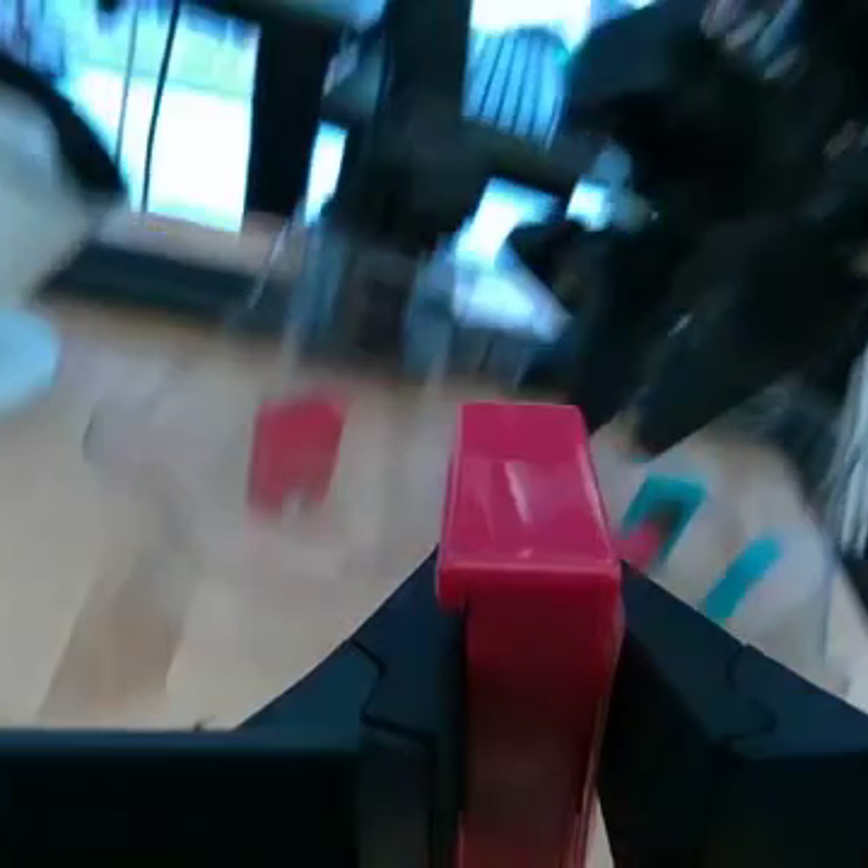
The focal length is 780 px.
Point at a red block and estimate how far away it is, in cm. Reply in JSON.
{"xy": [524, 565], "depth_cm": 7.8}
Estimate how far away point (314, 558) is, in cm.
43.4
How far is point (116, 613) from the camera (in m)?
0.376
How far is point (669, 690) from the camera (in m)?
0.066
